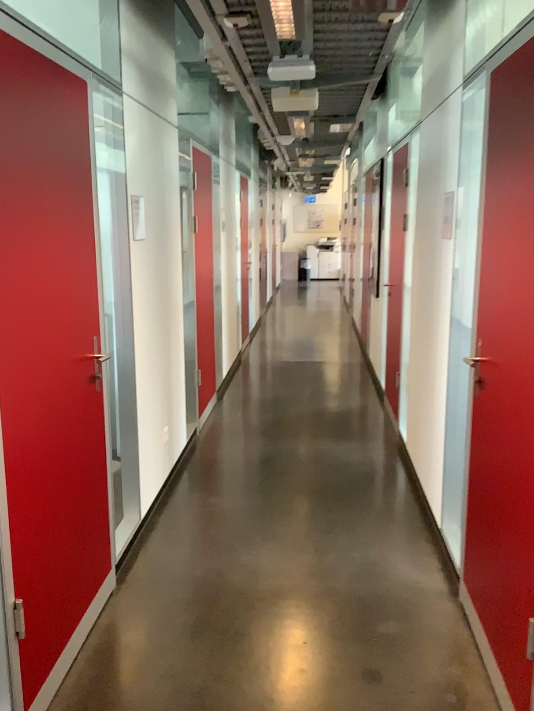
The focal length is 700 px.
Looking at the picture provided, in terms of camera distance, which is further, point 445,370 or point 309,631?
point 445,370

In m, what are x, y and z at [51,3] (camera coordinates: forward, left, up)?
(4.10, 1.26, 2.06)

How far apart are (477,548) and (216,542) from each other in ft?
4.53

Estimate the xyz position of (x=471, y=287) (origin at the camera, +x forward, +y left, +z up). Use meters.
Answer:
(2.78, -0.80, 0.27)

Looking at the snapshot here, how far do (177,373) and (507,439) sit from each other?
261cm

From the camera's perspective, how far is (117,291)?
3.19 meters

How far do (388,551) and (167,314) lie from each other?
1.88 m

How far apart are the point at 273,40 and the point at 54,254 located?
3.62ft

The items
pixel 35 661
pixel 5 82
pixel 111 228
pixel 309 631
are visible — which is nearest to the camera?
pixel 5 82

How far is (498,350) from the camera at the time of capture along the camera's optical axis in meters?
2.45

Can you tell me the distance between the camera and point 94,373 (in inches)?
108

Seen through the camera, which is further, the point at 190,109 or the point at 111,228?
the point at 190,109

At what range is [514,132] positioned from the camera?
2187 millimetres

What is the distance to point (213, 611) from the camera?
290 cm

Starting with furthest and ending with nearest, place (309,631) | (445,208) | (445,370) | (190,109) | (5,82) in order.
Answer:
(190,109)
(445,208)
(445,370)
(309,631)
(5,82)

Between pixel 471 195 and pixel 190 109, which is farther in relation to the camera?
pixel 190 109

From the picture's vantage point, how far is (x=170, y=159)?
4.19 meters

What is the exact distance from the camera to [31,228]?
2150 millimetres

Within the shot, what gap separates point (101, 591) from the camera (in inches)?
114

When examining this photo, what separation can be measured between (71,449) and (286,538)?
1.45 m

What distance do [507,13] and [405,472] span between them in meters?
2.70

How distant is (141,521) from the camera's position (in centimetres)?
370

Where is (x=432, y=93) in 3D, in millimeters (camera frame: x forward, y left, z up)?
(3707, -865, 1379)
